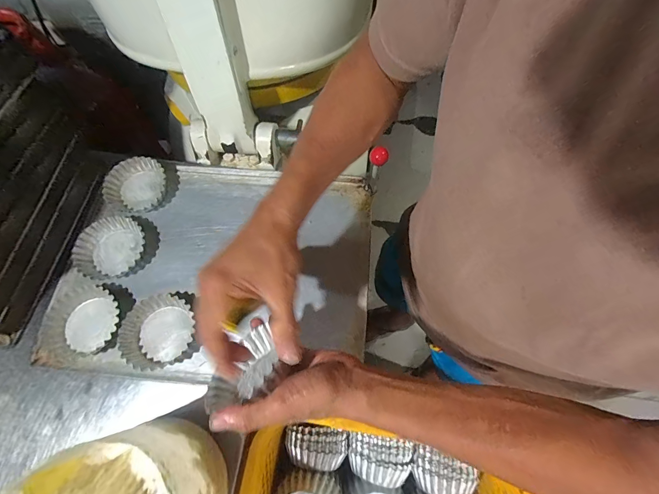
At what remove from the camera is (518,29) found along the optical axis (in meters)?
0.181

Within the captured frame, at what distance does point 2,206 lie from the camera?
462 millimetres

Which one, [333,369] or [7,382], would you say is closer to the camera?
[333,369]

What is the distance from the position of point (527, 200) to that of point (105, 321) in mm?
545

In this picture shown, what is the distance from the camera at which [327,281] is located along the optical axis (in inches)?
18.78

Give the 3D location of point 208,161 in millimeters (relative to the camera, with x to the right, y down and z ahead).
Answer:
(-219, -154, 577)

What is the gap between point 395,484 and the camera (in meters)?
0.465

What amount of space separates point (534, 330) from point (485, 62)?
0.203m

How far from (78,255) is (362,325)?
44.2 cm

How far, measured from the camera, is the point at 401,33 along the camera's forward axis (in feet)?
0.895

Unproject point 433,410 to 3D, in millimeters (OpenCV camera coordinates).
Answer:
(88, 139, 270)

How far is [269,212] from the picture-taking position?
0.279 meters

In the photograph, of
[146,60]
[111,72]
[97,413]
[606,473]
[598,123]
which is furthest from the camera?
[111,72]

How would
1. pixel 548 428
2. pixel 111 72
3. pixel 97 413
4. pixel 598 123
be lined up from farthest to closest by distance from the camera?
pixel 111 72
pixel 97 413
pixel 548 428
pixel 598 123

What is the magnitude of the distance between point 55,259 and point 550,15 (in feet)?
2.219

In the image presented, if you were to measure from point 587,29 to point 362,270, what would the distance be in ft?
1.196

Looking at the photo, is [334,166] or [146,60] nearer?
[334,166]

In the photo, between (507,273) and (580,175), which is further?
(507,273)

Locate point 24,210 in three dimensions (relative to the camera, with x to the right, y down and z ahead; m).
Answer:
(-0.463, -0.055, 0.485)

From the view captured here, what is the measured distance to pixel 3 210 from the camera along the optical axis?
0.463 m

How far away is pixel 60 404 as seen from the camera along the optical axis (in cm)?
43.6

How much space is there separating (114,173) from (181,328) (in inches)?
11.54

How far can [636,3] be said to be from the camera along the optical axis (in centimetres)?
13.6
